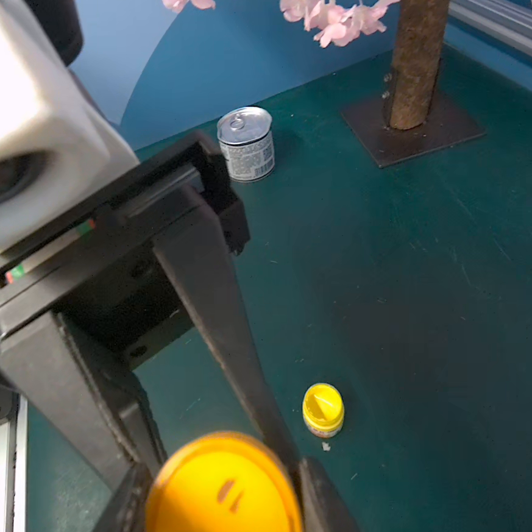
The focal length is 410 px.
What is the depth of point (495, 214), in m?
0.46
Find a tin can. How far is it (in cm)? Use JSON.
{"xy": [244, 128], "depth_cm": 55.5}
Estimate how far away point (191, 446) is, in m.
0.09
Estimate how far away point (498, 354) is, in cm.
36.4
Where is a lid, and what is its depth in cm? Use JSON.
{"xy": [223, 524], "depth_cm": 7.5}
